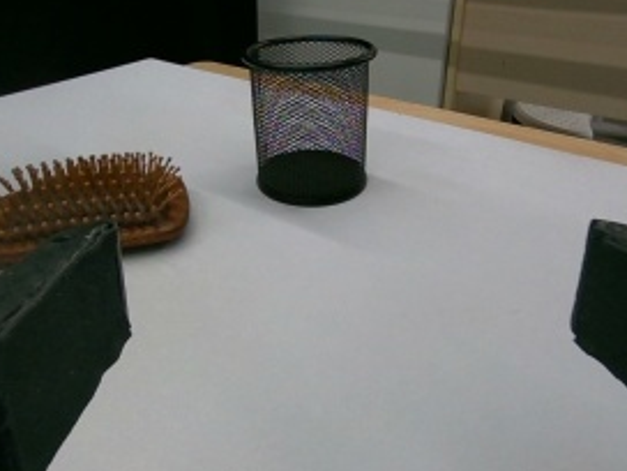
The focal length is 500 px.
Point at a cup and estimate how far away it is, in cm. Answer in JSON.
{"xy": [310, 70], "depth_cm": 30.1}
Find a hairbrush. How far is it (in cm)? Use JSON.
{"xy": [123, 190], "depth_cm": 33.1}
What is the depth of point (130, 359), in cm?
23.0
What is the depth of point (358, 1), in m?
1.567
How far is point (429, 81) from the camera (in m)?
1.537
